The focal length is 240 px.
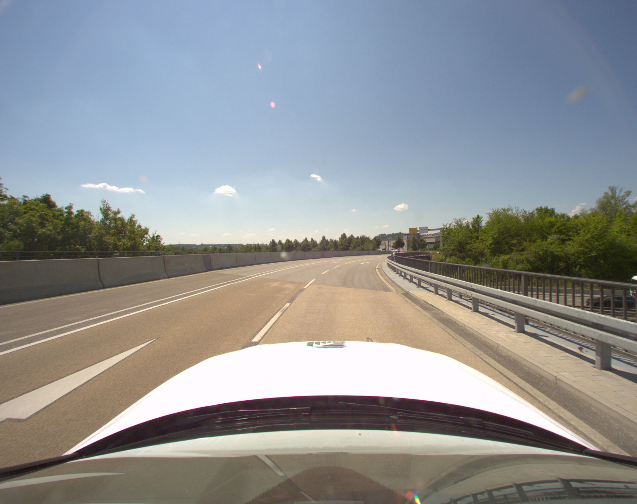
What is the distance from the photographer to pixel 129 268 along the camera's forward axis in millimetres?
11037

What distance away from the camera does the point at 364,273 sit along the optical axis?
16876 millimetres

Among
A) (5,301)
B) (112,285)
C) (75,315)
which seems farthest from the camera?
(112,285)

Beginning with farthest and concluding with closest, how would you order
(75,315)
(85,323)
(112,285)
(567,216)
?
(567,216) → (112,285) → (75,315) → (85,323)

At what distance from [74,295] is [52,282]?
3.02 ft

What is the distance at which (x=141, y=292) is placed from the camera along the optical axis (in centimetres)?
862

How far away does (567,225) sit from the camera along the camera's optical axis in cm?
4530

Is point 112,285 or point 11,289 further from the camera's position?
point 112,285

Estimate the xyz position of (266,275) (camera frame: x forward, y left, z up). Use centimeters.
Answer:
(1451, 346, -152)

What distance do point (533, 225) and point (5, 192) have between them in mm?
69657

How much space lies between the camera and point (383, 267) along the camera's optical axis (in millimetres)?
21007

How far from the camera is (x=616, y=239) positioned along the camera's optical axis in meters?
37.0

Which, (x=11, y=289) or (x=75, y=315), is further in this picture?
(x=11, y=289)

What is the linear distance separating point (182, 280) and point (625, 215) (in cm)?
6759

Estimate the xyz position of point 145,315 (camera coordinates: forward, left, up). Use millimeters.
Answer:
(5577, 4154, -1503)

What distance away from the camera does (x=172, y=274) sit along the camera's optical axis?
13.5m

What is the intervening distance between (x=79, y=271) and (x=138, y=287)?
6.19 feet

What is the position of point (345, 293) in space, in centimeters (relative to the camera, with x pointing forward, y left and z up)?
(875, -83, -156)

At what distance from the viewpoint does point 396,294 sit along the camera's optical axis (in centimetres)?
849

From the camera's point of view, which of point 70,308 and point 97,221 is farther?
point 97,221

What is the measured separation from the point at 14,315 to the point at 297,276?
1033cm

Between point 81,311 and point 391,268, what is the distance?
55.9ft

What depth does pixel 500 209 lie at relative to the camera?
52557 millimetres
